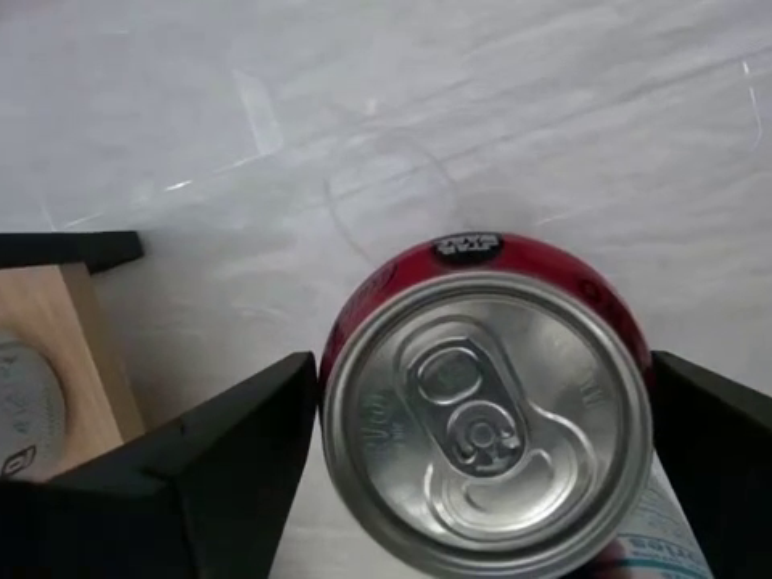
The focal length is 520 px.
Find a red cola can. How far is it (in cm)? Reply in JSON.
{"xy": [486, 364], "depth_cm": 8.4}
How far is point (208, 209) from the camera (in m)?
0.215
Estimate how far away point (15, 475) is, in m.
0.158
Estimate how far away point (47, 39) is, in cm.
21.3
